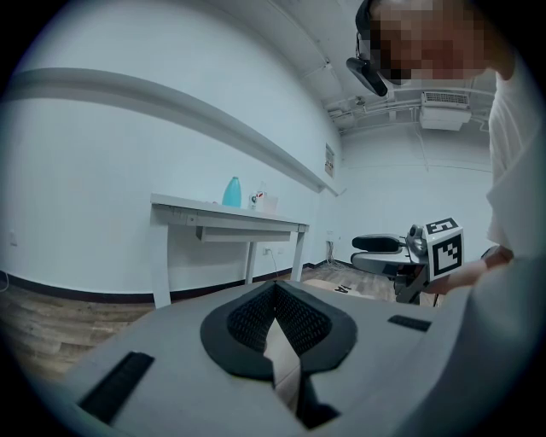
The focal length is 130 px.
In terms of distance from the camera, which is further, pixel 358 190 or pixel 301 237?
pixel 358 190

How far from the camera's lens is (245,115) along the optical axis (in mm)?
897

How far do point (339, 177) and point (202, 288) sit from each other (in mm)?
3006

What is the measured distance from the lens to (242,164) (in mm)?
1115

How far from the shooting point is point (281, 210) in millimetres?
1538

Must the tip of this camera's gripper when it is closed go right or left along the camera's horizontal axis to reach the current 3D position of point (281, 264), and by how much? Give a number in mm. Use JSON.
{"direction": "right", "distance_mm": 112}

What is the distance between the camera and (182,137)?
28.78 inches

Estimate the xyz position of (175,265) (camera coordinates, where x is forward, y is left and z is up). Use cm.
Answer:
(79.1, 72.0, -34.8)

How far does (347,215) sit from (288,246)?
1557 millimetres

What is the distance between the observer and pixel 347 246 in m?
2.341

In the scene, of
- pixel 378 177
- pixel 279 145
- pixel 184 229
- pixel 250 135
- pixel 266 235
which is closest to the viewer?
pixel 266 235

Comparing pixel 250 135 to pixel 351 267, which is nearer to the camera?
pixel 250 135

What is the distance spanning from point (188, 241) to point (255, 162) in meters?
0.928

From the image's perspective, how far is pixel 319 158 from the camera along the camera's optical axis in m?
1.828

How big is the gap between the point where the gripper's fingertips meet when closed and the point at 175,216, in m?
0.351

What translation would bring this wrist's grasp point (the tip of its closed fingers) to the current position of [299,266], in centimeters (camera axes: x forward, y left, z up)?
(68.6, -16.1, -25.6)

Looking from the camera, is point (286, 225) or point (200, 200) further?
point (200, 200)

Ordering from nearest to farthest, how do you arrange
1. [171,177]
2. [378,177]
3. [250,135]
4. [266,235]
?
[266,235] → [171,177] → [250,135] → [378,177]

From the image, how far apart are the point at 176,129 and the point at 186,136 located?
0.096m

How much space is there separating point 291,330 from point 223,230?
453 mm

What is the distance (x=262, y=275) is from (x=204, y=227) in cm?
117.9

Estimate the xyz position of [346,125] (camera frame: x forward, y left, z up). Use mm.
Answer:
(2276, -1649, 2098)

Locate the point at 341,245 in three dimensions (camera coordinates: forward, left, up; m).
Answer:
(2.421, -1.400, -0.542)

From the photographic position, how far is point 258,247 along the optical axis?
4.371ft

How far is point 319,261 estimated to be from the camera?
2.299 metres

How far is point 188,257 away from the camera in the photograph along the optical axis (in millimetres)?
856

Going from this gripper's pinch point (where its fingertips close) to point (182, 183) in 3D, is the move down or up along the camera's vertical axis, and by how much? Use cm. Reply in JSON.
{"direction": "up", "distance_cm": 30.0}
